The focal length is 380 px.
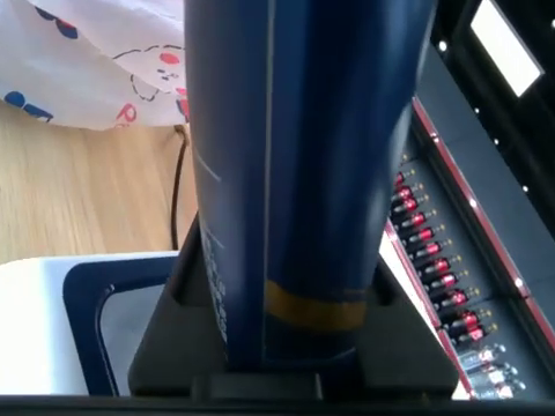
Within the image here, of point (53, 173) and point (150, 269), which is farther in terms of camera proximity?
point (53, 173)

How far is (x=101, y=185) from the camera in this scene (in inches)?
9.50

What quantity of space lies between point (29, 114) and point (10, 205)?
0.07m

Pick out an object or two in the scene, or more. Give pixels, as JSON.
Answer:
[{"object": "dark blue glossy plastic tube", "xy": [303, 150]}]

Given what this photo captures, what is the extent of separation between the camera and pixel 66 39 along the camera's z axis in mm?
163

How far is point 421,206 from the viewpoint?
177.1cm

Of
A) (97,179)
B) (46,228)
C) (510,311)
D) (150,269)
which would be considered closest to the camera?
(150,269)

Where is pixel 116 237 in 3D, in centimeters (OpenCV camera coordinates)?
(-10.3, 1.9, 23.3)

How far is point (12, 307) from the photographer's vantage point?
9.1cm

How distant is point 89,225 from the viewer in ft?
0.69

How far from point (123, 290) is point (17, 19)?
0.395ft

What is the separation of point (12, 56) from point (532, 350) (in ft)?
6.48

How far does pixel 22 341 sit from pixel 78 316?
14 mm

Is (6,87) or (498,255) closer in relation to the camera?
(6,87)

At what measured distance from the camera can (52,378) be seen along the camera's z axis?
8.8 cm

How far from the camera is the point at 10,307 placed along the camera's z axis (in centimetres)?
9.1

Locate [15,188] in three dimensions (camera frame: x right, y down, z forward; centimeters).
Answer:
(-12.3, -0.9, 16.7)

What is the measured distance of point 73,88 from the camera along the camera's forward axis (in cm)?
18.5
